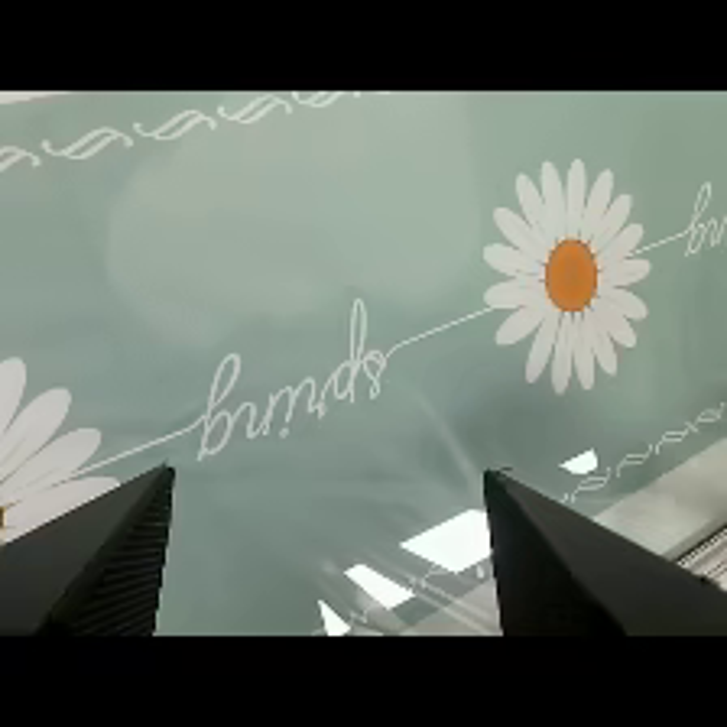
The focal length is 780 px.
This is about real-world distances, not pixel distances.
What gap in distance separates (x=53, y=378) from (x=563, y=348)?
0.261 m

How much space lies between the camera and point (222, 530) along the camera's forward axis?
32.4 cm

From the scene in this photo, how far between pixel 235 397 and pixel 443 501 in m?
0.123

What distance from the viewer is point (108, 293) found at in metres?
0.294

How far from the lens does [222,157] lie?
1.030ft

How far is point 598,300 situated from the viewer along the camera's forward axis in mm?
429

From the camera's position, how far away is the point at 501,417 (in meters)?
0.398

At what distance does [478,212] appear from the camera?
0.382m

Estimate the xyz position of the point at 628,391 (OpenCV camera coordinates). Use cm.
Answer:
(16.6, 0.8, 44.6)

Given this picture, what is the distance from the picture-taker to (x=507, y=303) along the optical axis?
395mm

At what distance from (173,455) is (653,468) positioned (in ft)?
0.971

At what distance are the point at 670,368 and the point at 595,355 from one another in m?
0.066

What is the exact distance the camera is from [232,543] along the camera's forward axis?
0.326 m

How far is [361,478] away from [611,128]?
238 millimetres

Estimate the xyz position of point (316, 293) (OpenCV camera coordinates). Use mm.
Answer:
(-10, -36, 339)

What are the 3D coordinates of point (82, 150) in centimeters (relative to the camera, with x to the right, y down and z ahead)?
(-9.4, -8.3, 28.7)

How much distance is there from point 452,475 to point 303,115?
0.600 ft

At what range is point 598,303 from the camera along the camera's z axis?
0.429m
